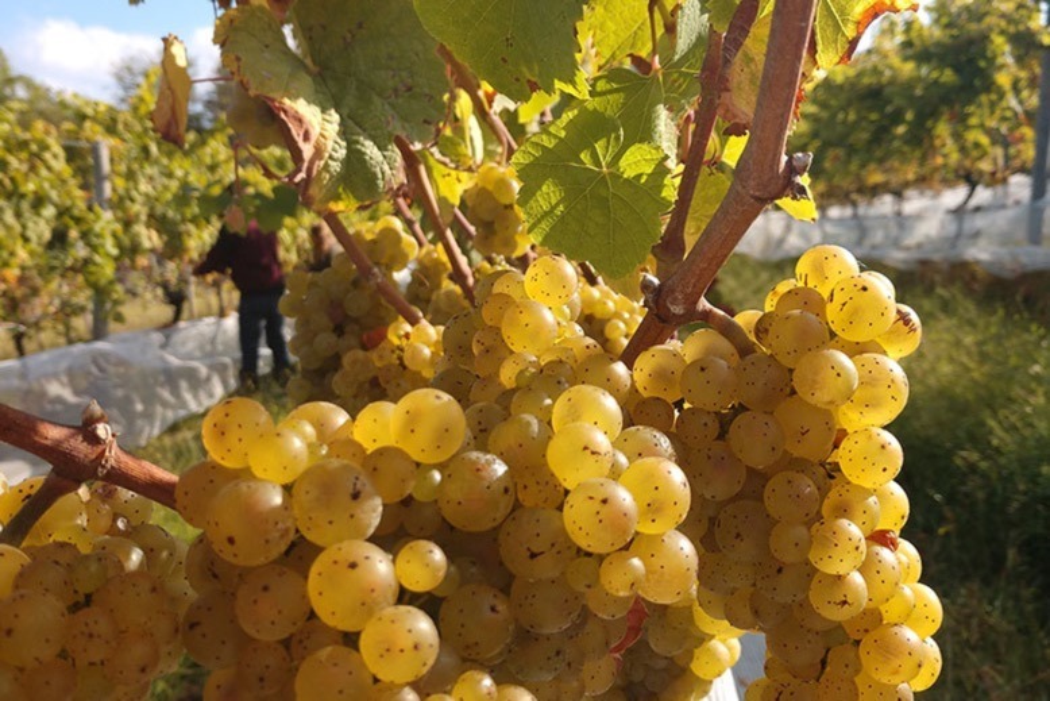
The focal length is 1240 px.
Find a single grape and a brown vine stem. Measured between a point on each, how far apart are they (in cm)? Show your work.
Single grape: at (351, 584), depth ≈ 21.2 cm
Brown vine stem: at (435, 215), depth ≈ 35.1 cm
Offset in the image plane ≈ 7.8 cm
Depth offset = 35.1 - 21.2 = 13.9 cm
Straight-line distance = sqrt(offset in the image plane^2 + depth offset^2) = sqrt(7.8^2 + 13.9^2) = 15.9 cm
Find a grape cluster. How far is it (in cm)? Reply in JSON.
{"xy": [365, 323], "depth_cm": 38.8}
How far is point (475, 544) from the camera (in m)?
0.234
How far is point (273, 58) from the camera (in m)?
0.291
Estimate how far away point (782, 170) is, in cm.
23.5
